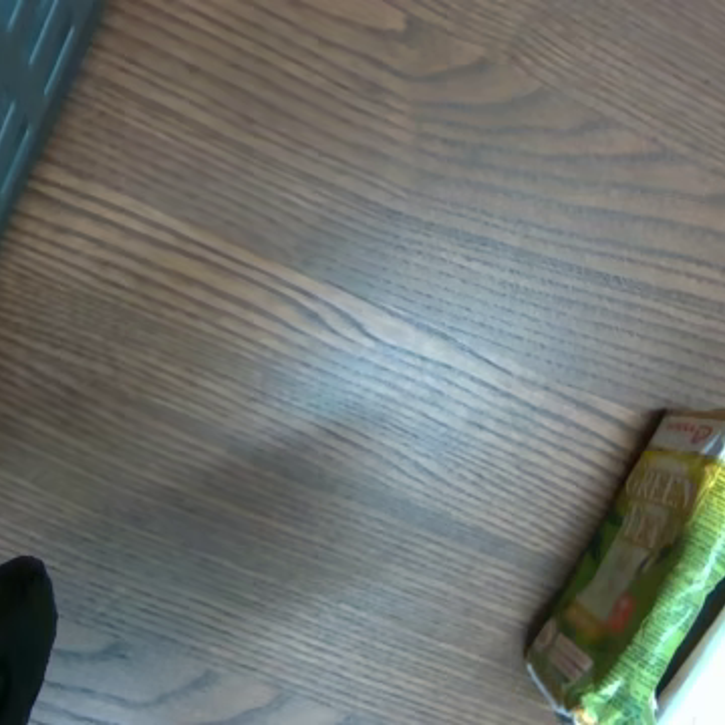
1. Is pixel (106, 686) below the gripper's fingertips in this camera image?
yes
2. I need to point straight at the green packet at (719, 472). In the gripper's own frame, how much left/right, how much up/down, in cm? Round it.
13 to the right and 7 down
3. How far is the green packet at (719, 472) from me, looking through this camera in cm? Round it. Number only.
24
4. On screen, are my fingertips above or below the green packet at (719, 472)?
below
